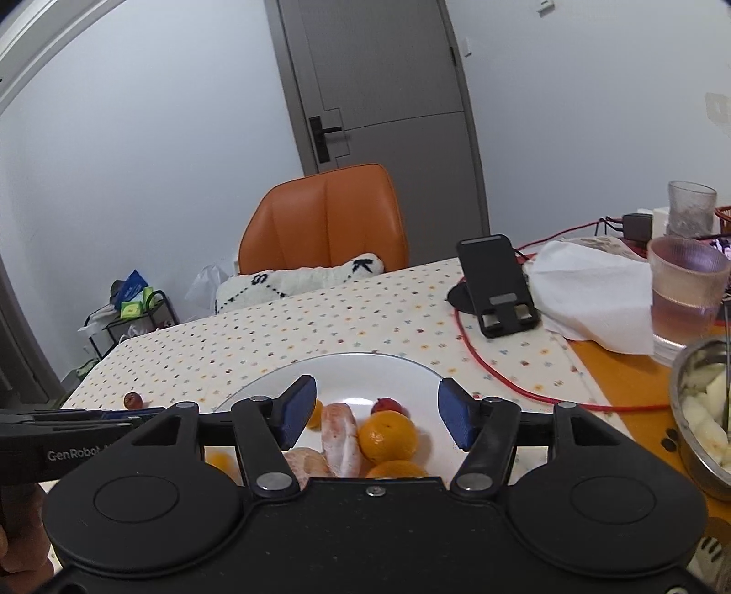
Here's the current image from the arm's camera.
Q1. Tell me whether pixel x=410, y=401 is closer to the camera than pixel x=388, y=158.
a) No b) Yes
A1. b) Yes

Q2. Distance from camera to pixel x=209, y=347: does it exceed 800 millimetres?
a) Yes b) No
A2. b) No

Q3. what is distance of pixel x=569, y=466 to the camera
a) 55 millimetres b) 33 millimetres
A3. a) 55 millimetres

